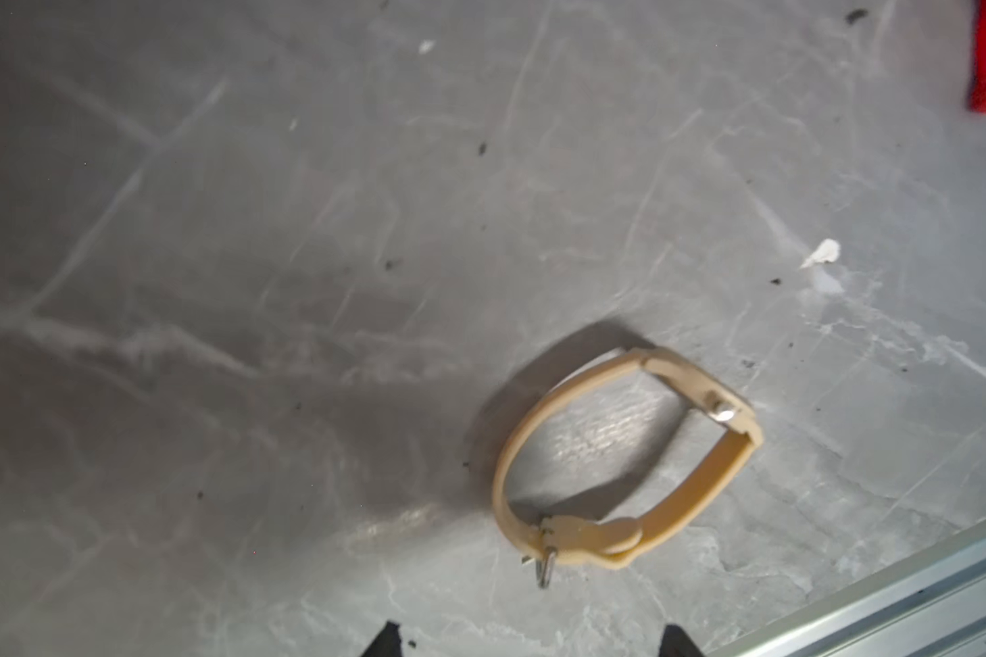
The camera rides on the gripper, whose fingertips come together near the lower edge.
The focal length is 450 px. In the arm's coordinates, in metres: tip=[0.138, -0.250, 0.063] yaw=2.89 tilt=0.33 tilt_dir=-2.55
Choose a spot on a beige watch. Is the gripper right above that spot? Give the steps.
Beige watch: pixel (565, 541)
Going straight down, the gripper lands at: (504, 542)
Error right in the image ≈ 0.017 m
Error up in the image ≈ 0.002 m
Image right, in the arm's axes = (cos(yaw), sin(yaw)) = (cos(2.89), sin(2.89)) = (-0.969, 0.249)
Image up, in the arm's axes = (-sin(yaw), cos(yaw)) = (-0.249, -0.969)
Move = error right · image right + error up · image up = 0.017 · (-0.969, 0.249) + 0.002 · (-0.249, -0.969) = (-0.017, 0.002) m
Target = tip + move = (0.138, -0.250) + (-0.017, 0.002) = (0.121, -0.248) m
Length of the move = √((-0.017)² + 0.002²) = 0.017 m
Lined up (within 0.02 m)? 0.017 < 0.02, so yes
